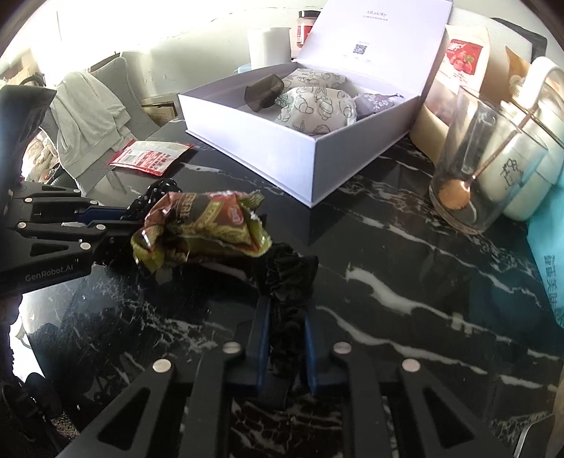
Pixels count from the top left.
Quick one: the plain black scrunchie at (289, 273) or pixel (249, 261), which is farther out from the camera? Pixel (249, 261)
Distance of pixel (385, 251) from the lens in inches? Roughly is fine. Roughly 6 inches
does pixel (393, 111) sit closer to the lens than pixel (362, 314) does
(yes/no) No
Distance of the open white box at (307, 150) from the lens in inches? Roughly is fine. Roughly 6 inches
In terms of distance to the camera, which is greater: pixel (338, 62) or pixel (229, 69)? Pixel (229, 69)
Estimate depth: pixel (115, 160). Measure in inches. Roughly is fine. Roughly 10 inches
